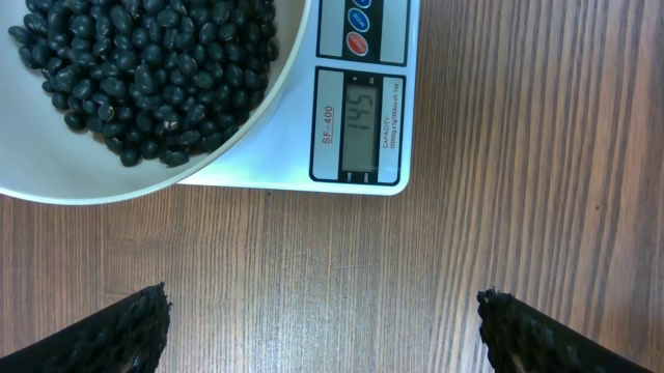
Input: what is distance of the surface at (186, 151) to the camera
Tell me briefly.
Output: Close to 16.8 centimeters.
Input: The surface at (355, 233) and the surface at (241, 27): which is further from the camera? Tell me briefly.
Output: The more distant is the surface at (355, 233).
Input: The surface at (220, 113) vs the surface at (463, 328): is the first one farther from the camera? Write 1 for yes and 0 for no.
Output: 0
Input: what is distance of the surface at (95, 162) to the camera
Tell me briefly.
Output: That's 16.2 centimeters.
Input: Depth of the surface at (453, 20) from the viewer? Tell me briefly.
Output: It's 21.9 centimeters away.
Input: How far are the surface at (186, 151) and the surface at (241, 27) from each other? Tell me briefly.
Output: It's about 6.7 centimeters.
